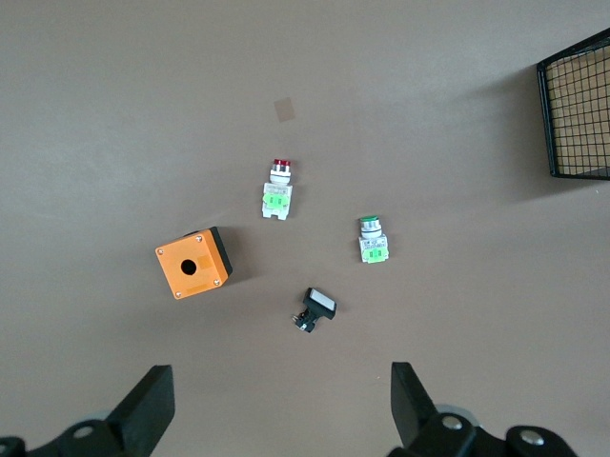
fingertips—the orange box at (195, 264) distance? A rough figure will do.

357 millimetres

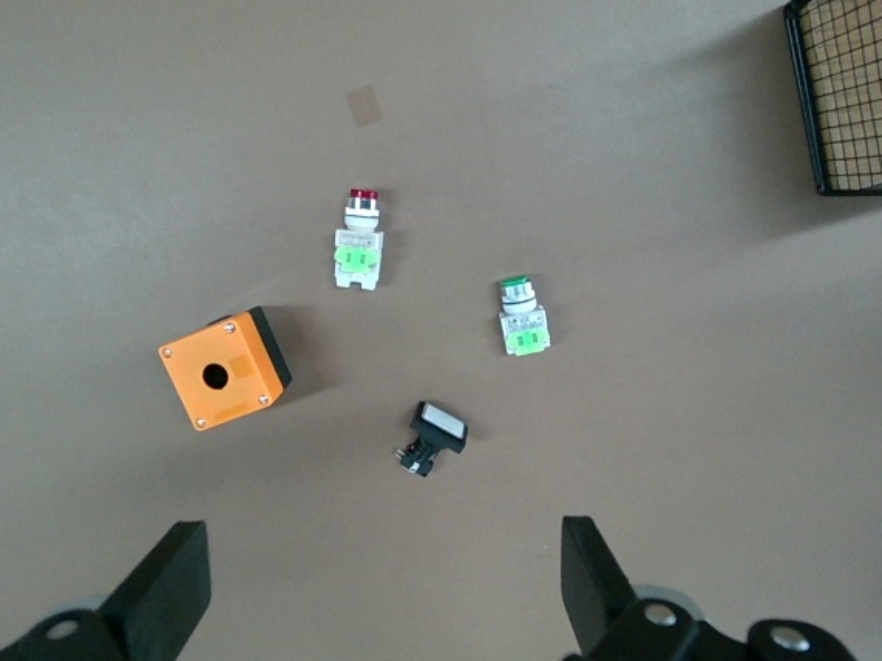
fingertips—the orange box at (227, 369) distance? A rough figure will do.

344 millimetres

